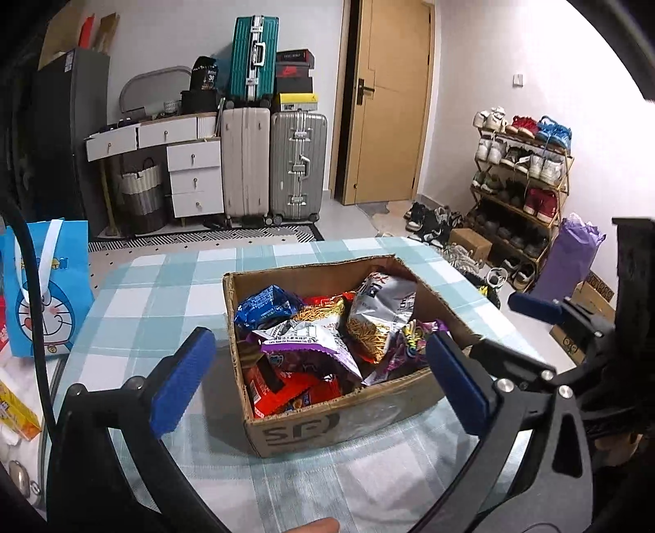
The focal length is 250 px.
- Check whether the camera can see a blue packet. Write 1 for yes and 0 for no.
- 1
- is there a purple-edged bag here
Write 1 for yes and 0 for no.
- 1
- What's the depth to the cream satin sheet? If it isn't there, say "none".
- none
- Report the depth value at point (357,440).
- It's roughly 24.5 cm from the lens.
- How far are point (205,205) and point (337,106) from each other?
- About 161.0 cm.
